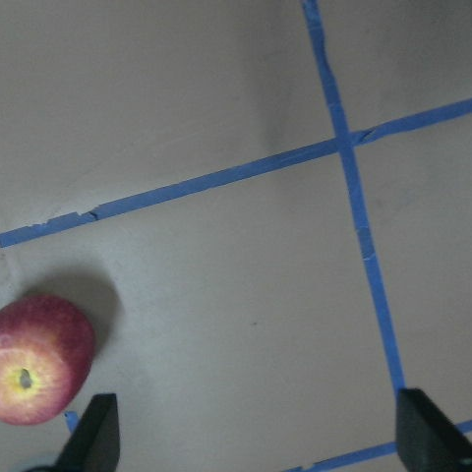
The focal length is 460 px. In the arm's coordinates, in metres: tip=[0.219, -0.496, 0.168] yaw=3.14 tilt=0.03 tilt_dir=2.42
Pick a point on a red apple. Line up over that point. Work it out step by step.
Red apple: at (31, 354)
Spot straight below the gripper: (232, 286)
Gap right in the image ≈ -0.121 m
Gap up in the image ≈ -0.022 m
Image right, in the arm's axes = (cos(yaw), sin(yaw)) = (cos(3.14), sin(3.14)) = (-1.000, 0.002)
Image up, in the arm's axes = (-sin(yaw), cos(yaw)) = (-0.002, -1.000)
Move = gap right × image right + gap up × image up = -0.121 × (-1.000, 0.002) + (-0.022) × (-0.002, -1.000) = (0.121, 0.022) m
Goal = tip + move = (0.219, -0.496) + (0.121, 0.022) = (0.340, -0.474) m
Distance to move = √(0.121² + 0.022²) = 0.123 m
Already lined up (within 0.02 m)? 0.123 ≥ 0.02, so no
